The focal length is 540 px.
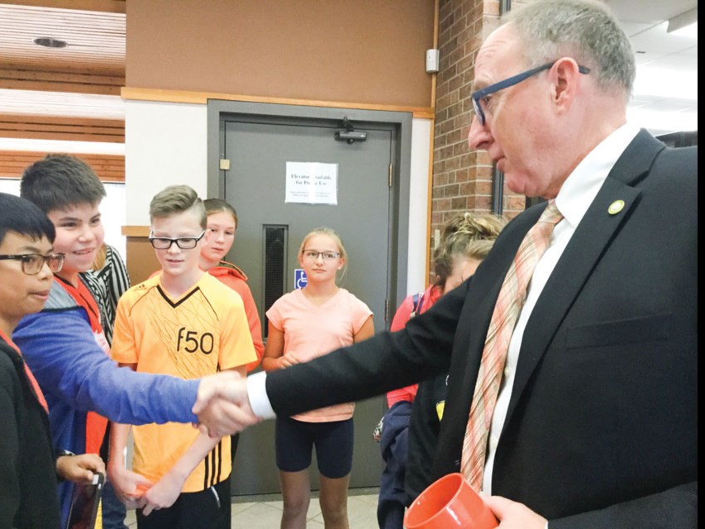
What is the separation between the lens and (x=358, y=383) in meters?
1.27

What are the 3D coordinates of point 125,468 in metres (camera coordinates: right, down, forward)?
(-0.49, 0.44, 1.14)

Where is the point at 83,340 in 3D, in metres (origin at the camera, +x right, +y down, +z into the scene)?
(-0.48, 0.13, 0.94)

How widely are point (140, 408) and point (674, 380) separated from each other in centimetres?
91

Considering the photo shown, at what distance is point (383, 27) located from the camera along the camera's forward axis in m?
3.47

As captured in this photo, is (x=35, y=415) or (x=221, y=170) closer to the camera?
(x=35, y=415)

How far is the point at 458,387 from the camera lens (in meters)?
1.12

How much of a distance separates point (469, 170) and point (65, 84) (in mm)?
3979

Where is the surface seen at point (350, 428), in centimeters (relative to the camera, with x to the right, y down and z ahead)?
(-1, 81, 263)

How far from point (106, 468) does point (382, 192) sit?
2.77m

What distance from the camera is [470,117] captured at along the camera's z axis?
311 centimetres

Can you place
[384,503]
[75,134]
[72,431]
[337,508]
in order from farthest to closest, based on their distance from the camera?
[75,134] > [337,508] > [384,503] > [72,431]

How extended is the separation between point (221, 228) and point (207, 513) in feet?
4.55

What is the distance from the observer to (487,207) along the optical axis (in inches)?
121

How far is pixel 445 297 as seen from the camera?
133 centimetres

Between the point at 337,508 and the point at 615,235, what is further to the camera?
the point at 337,508

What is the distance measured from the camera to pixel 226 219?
8.68 ft

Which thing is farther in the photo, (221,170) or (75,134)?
(75,134)

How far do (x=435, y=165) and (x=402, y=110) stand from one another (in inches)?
16.7

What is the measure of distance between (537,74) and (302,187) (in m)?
2.56

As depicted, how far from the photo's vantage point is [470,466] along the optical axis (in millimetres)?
1028

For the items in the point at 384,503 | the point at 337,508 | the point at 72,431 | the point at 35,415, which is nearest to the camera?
the point at 35,415

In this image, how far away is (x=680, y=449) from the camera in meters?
0.78
